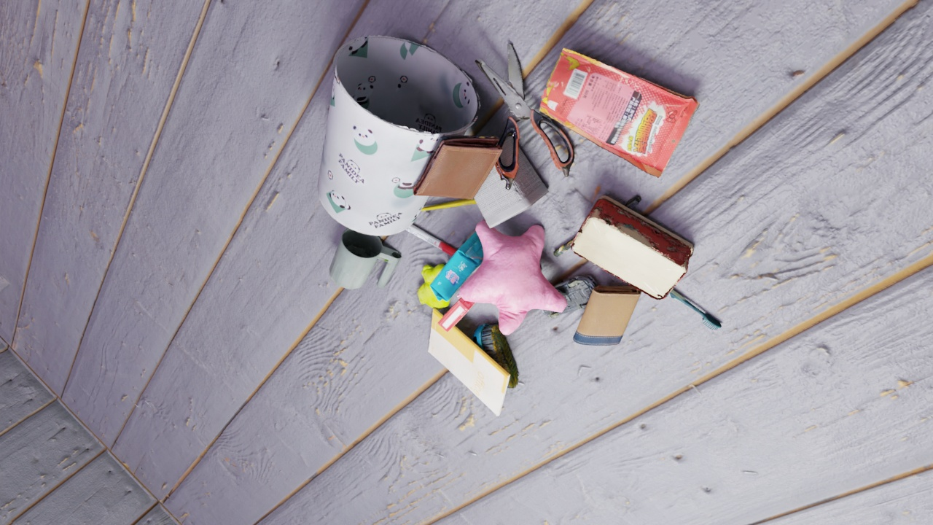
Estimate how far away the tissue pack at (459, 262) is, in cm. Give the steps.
Edge pixels: (481, 243), (435, 295)
Actual size parallel to the image plane ≈ 12.5 cm
Apparent size = sqrt((481 - 435)^2 + (295 - 243)^2) = 69 px
Focal length ≈ 670 px
Distance = focal length * actual size / apparent size = 670 * 12.5 / 69 = 121.4 cm
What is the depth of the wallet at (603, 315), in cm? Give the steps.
Edge pixels: (619, 285), (594, 345)
Actual size parallel to the image plane ≈ 10.9 cm
Apparent size = sqrt((619 - 594)^2 + (345 - 285)^2) = 65 px
Distance = focal length * actual size / apparent size = 670 * 10.9 / 65 = 112.4 cm
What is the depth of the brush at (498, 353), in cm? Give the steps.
Edge pixels: (478, 326), (517, 384)
Actual size parallel to the image plane ≈ 13.6 cm
Apparent size = sqrt((517 - 478)^2 + (384 - 326)^2) = 70 px
Distance = focal length * actual size / apparent size = 670 * 13.6 / 70 = 130.2 cm
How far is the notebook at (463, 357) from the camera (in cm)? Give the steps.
Edge pixels: (430, 327), (505, 398)
Actual size parallel to the image plane ≈ 20.2 cm
Apparent size = sqrt((505 - 430)^2 + (398 - 327)^2) = 103 px
Distance = focal length * actual size / apparent size = 670 * 20.2 / 103 = 131.4 cm
